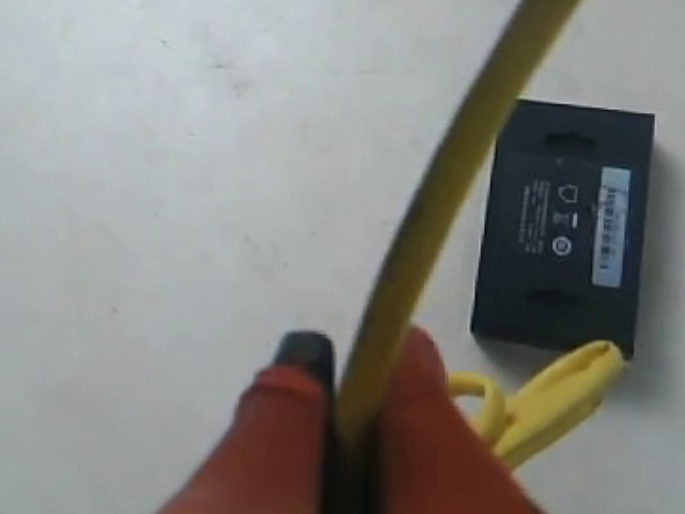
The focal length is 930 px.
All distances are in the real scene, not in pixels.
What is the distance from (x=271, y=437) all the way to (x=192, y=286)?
26.8 centimetres

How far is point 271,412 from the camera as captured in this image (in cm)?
9.5

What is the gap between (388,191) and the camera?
346 mm

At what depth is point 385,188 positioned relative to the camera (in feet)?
1.137

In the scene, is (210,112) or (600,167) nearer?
(600,167)

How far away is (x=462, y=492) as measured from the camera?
0.082m

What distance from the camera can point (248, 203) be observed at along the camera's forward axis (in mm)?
354

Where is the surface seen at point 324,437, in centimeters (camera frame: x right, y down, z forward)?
(-0.2, 1.7, 9.3)

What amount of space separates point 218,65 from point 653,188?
17.2cm

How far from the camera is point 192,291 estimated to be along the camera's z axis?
0.353 meters

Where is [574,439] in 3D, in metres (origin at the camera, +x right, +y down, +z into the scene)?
(0.078, 0.061, 0.324)

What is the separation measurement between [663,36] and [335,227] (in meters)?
0.141

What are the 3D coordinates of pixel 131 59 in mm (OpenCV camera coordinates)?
(-85, -80, 371)

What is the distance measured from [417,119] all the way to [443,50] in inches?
1.17

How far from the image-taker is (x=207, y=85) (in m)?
0.364

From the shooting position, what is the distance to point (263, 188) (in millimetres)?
354

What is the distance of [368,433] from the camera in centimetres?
9.9

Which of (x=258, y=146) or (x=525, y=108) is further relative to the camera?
(x=258, y=146)

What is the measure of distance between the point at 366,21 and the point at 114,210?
0.122 meters

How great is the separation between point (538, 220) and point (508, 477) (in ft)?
0.766
